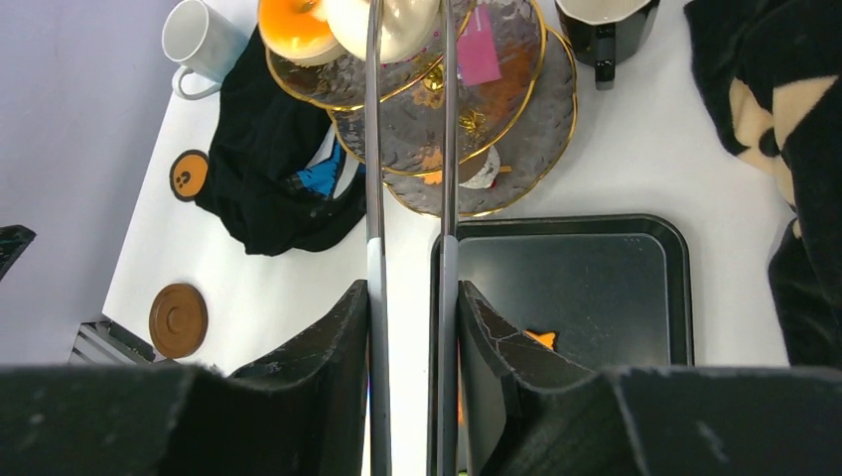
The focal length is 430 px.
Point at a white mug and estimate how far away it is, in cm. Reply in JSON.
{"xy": [203, 42], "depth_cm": 55.2}
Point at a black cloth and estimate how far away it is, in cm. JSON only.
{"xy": [279, 217], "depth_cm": 50.2}
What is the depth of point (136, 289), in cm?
67.9
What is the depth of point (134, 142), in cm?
70.6
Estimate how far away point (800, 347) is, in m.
0.343
